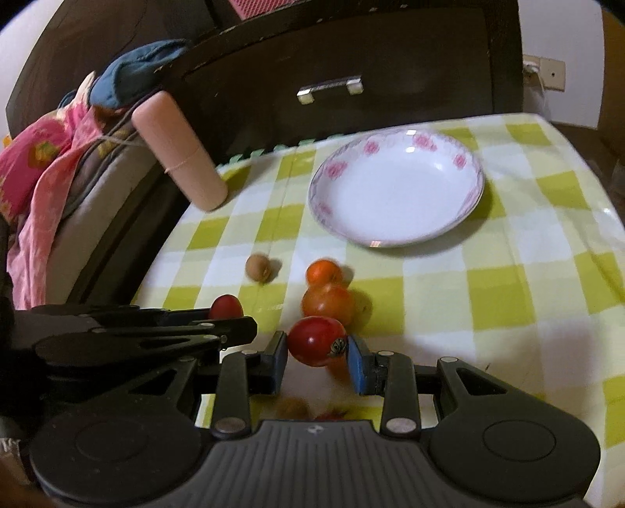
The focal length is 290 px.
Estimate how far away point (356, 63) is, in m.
0.31
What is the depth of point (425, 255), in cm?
25.3
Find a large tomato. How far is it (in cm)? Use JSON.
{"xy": [315, 341], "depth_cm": 13.4}
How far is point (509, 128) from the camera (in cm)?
29.2
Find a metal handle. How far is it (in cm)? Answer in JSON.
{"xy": [354, 81], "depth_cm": 32.0}
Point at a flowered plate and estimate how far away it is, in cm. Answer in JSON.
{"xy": [402, 186], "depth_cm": 30.2}
